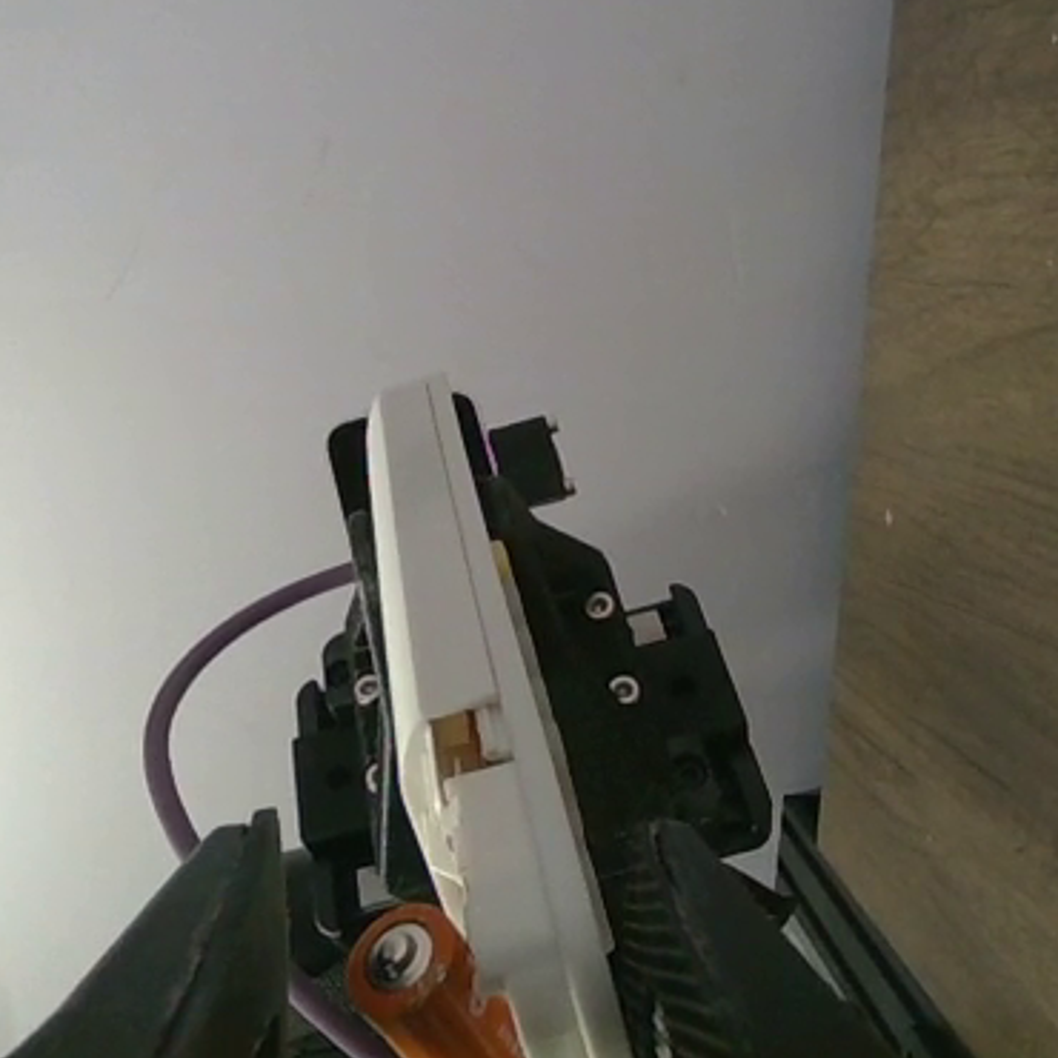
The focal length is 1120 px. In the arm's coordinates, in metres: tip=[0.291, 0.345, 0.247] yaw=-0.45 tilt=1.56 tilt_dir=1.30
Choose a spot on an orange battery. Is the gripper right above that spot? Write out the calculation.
Orange battery: at (450, 1030)
Going straight down, the gripper lands at: (499, 888)
Error right in the picture ~ -0.010 m
Error up in the picture ~ -0.007 m
Picture right, in the arm's axes = (cos(yaw), sin(yaw)) = (cos(-0.45), sin(-0.45)) = (0.900, -0.435)
Picture up, in the arm's axes = (-sin(yaw), cos(yaw)) = (0.435, 0.900)
Move = error right * picture right + error up * picture up = -0.010 * (0.900, -0.435) + (-0.007) * (0.435, 0.900) = (-0.012, -0.002) m
Target = tip + move = (0.291, 0.345) + (-0.012, -0.002) = (0.279, 0.343) m
Distance to move = sqrt((-0.012)**2 + (-0.002)**2) = 0.012 m
Lined up (within 0.02 m)? 0.012 < 0.02, so yes
